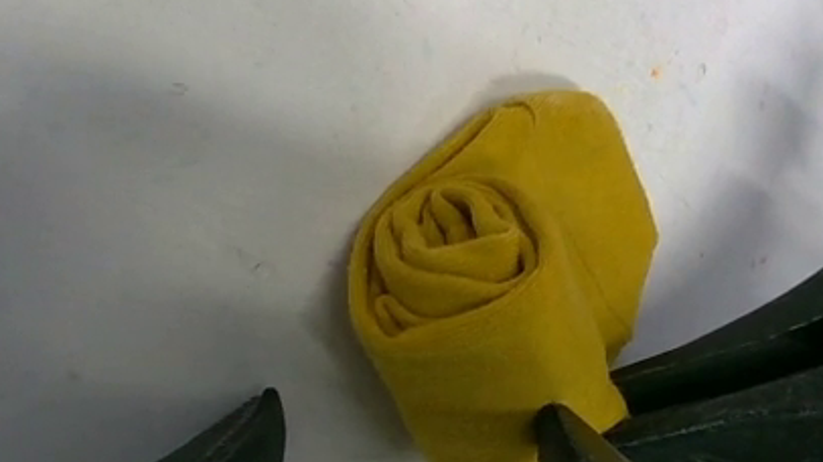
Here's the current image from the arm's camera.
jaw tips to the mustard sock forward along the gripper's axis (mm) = 17
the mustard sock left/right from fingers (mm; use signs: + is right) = +16
